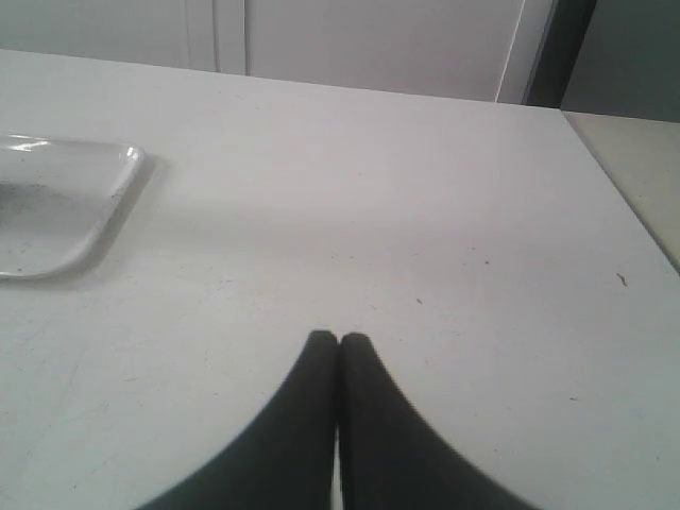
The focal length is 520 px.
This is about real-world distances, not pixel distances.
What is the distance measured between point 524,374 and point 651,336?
11.0 cm

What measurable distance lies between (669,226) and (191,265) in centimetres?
42.8

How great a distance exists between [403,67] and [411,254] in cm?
79.6

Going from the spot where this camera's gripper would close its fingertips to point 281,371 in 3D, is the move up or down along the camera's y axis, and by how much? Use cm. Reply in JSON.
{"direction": "down", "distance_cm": 4.9}

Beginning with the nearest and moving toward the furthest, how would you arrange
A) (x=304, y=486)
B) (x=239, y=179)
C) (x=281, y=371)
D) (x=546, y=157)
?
(x=304, y=486) < (x=281, y=371) < (x=239, y=179) < (x=546, y=157)

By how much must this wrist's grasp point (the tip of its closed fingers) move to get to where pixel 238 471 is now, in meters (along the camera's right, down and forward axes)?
(-0.012, -0.002, -0.054)

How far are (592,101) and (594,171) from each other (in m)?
0.558

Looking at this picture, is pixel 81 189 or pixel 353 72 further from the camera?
pixel 353 72

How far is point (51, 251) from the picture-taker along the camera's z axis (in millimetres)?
375

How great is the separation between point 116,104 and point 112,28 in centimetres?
65.9

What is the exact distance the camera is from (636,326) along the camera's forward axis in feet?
1.219

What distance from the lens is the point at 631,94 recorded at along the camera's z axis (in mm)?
1004

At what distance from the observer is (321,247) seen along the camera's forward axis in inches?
16.13

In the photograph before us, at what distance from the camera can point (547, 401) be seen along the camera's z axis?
31.0 cm

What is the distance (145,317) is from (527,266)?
0.285 m

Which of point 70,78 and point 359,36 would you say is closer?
point 70,78

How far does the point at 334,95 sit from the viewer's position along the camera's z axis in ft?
2.210

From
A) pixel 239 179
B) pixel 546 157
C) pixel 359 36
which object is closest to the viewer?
pixel 239 179

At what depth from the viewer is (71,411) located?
0.276 metres

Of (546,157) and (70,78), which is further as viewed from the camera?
(70,78)

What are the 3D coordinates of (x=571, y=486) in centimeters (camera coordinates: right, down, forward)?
(11.8, 12.9, 26.9)

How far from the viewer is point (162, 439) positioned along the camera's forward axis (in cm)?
26.8

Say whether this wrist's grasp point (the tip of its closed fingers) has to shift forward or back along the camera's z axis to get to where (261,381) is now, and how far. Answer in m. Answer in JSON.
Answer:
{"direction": "forward", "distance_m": 0.181}

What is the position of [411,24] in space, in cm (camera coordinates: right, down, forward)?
(14.8, -42.2, 106.6)

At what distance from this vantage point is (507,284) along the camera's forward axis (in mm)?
394

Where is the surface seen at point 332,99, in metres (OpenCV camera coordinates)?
(-0.008, -0.169, 0.663)

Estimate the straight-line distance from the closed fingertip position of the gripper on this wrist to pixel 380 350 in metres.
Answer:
0.216
